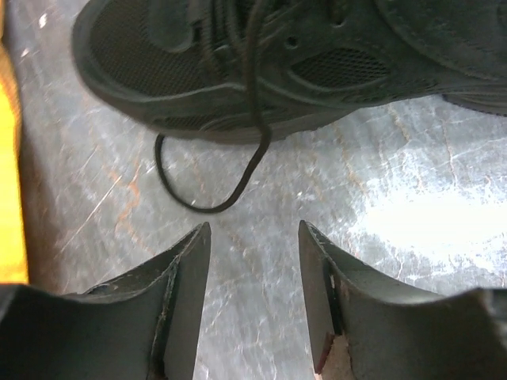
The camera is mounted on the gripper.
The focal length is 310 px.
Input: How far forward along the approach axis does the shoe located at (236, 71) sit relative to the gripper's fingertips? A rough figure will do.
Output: Approximately 2 centimetres.
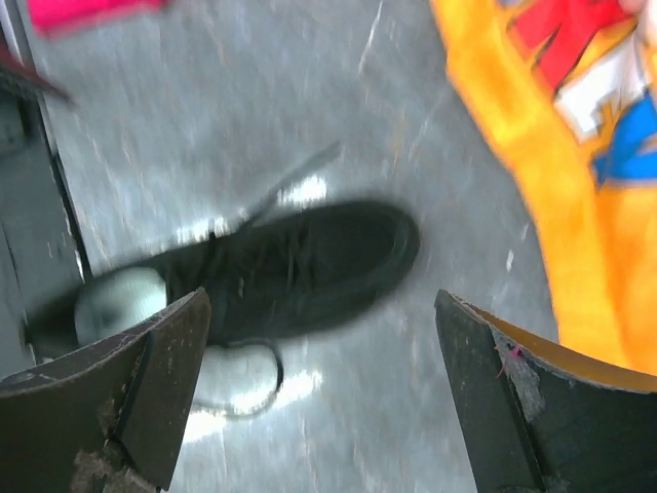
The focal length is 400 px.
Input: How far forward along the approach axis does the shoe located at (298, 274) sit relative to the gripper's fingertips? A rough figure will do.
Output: Approximately 8 centimetres.
